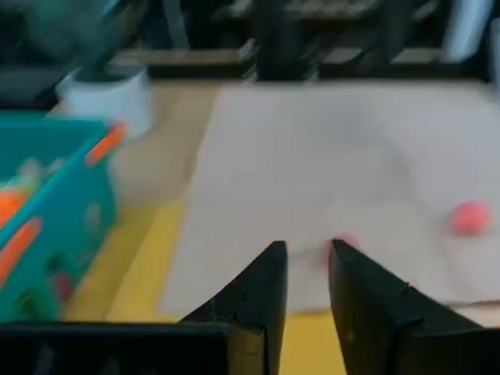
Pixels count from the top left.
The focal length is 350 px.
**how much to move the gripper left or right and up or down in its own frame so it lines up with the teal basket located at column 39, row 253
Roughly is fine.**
You'd move 0.15 m to the left and 0.04 m down.

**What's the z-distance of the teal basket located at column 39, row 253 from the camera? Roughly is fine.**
About 0.20 m from the camera.

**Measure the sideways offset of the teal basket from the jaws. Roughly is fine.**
For the teal basket: 0.15 m to the left.

